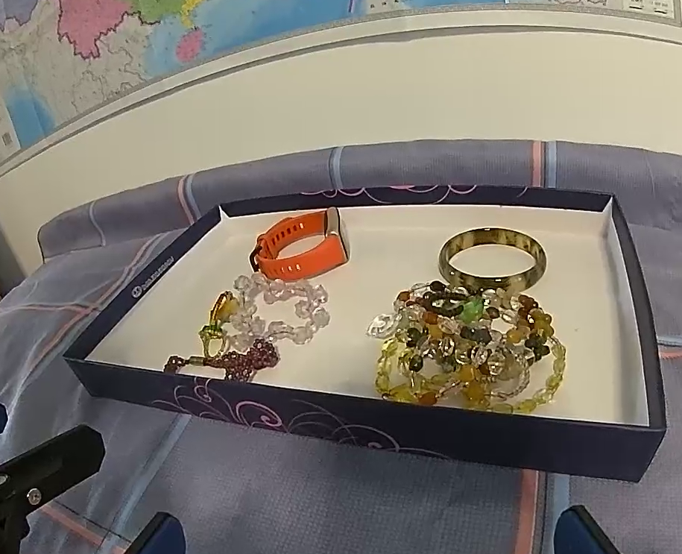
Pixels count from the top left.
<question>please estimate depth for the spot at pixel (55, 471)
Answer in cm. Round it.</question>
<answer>12 cm</answer>
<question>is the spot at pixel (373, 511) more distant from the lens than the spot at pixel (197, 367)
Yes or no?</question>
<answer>No</answer>
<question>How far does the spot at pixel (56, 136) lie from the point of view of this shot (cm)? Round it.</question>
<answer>50 cm</answer>
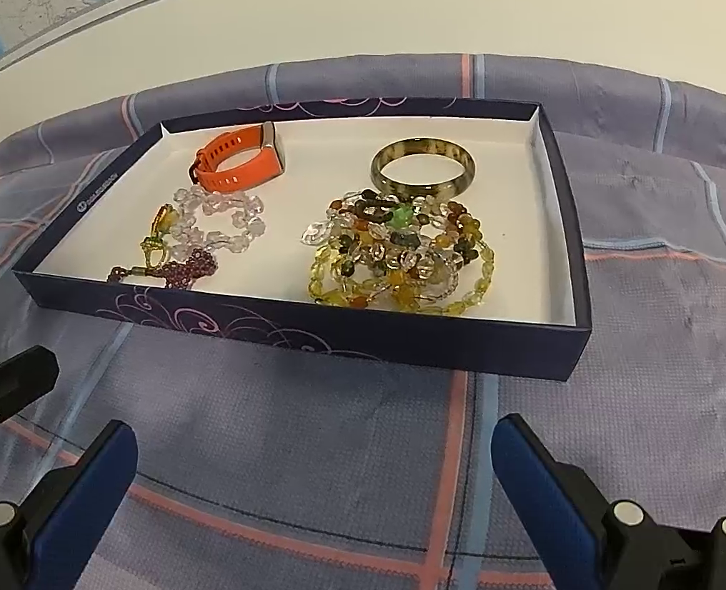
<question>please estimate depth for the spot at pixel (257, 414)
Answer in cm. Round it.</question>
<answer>16 cm</answer>
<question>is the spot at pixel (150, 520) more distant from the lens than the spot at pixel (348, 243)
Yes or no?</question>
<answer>No</answer>
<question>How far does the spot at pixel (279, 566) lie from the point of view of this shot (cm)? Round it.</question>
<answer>12 cm</answer>
